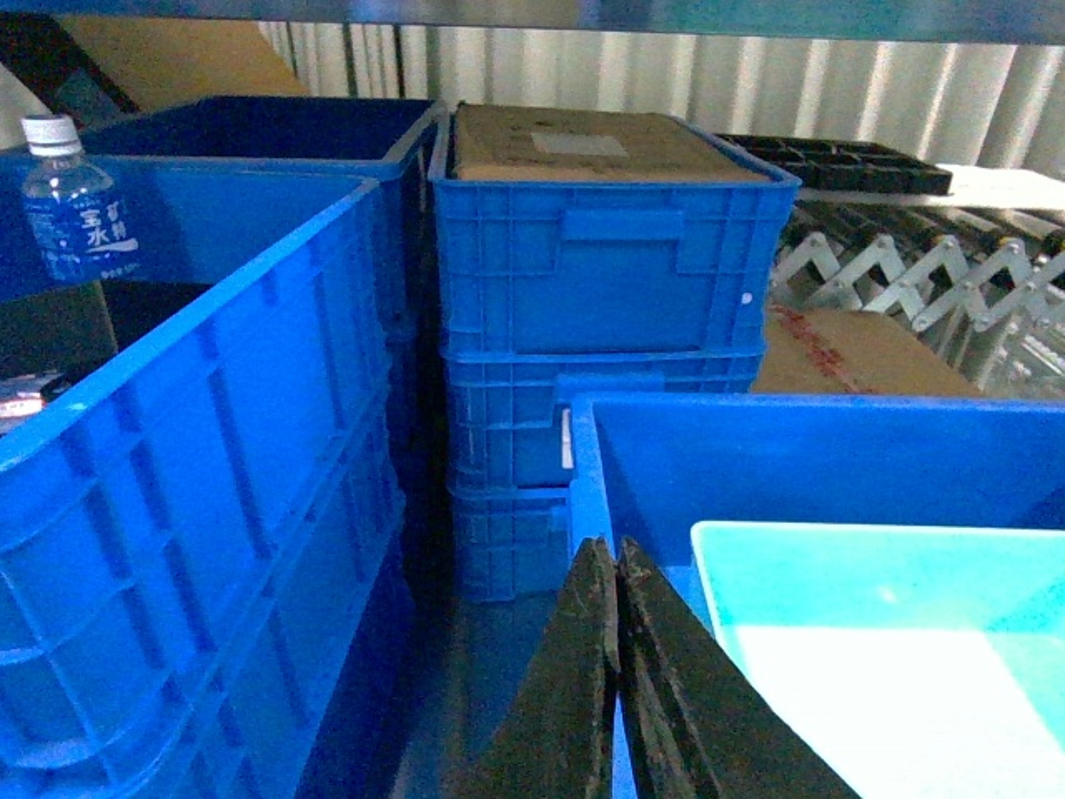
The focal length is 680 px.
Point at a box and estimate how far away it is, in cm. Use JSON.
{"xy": [822, 350], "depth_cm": 96.3}
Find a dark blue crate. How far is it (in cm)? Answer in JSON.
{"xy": [553, 267], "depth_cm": 58.6}
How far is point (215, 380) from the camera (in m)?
0.32
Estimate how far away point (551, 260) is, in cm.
58.3
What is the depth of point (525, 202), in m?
0.56
